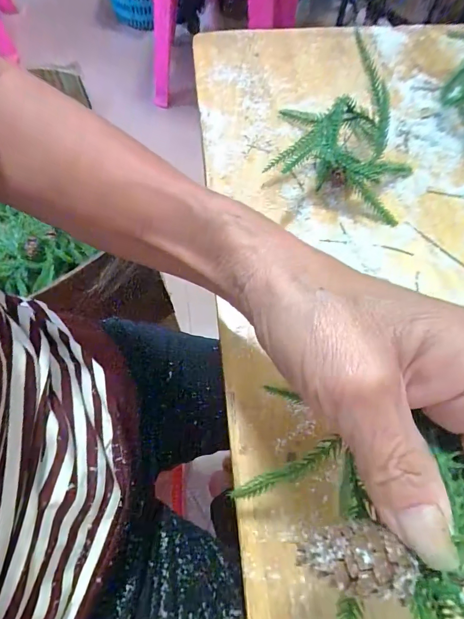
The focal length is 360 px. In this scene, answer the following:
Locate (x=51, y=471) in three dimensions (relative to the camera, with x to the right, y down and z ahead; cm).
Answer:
(-12.2, 10.9, 24.1)

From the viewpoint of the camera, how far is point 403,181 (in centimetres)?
30.6

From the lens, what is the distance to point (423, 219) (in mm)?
291

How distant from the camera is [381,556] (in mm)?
110

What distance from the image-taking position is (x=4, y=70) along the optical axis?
0.651 feet

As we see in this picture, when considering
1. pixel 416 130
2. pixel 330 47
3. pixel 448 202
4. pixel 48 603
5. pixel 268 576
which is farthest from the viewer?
pixel 330 47

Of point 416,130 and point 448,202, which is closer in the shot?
point 448,202

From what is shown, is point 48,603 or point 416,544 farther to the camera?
point 48,603

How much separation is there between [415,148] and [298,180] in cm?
12.0

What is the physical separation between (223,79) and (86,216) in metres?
0.28

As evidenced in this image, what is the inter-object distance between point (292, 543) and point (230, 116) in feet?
1.15

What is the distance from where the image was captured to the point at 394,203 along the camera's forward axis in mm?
297

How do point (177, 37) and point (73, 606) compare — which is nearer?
point (73, 606)

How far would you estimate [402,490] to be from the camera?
10.6 cm

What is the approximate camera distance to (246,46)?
392 millimetres

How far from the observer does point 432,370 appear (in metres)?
0.11

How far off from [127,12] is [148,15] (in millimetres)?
191

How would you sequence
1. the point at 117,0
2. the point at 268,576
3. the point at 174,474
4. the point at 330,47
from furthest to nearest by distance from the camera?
the point at 117,0, the point at 174,474, the point at 330,47, the point at 268,576

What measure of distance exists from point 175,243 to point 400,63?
1.256ft

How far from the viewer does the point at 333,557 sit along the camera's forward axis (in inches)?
4.52

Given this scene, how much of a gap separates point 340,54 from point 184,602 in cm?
57.6

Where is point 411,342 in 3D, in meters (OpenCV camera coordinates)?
(0.055, 0.010, 0.108)

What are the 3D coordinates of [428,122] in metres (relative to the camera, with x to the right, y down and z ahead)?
(0.188, -0.179, 0.340)
